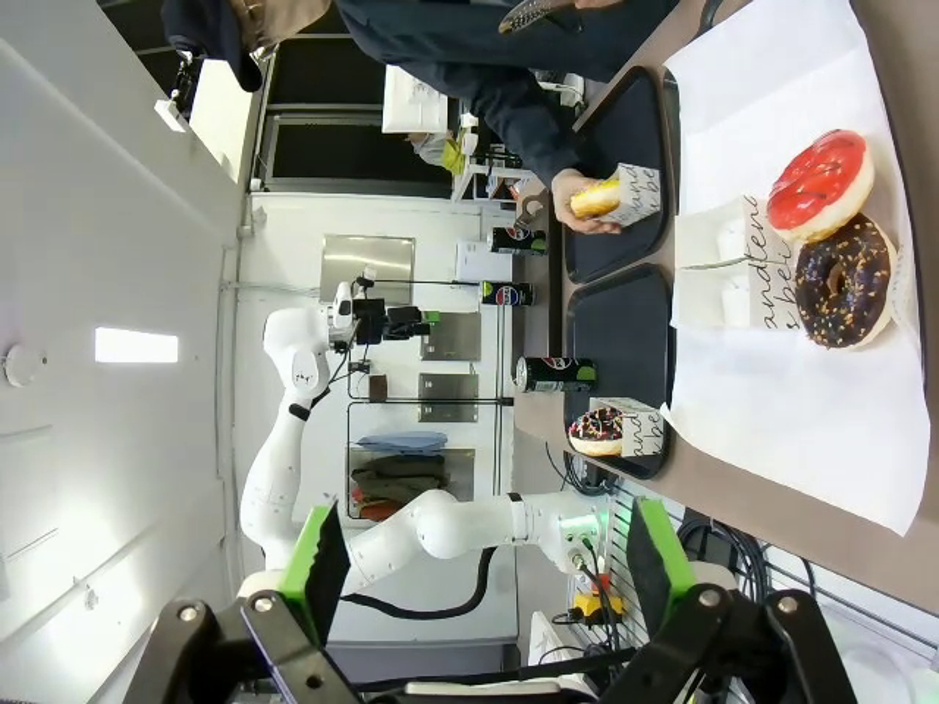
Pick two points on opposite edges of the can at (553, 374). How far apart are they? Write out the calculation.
Actual size ≈ 12.4 cm
Endpoints: (515, 374), (596, 374)
Size in pixels = 596 − 515 = 81 px
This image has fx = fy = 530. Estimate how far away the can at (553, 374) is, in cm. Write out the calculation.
Distance from the camera = focal length × actual size ÷ size in pixels = 530 × 12.4 ÷ 81 = 81.1 cm
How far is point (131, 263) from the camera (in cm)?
270.0
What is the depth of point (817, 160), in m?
0.27
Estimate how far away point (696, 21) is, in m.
0.47
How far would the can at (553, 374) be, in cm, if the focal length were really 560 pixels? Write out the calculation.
Distance from the camera = focal length × actual size ÷ size in pixels = 560 × 12.4 ÷ 81 = 85.7 cm
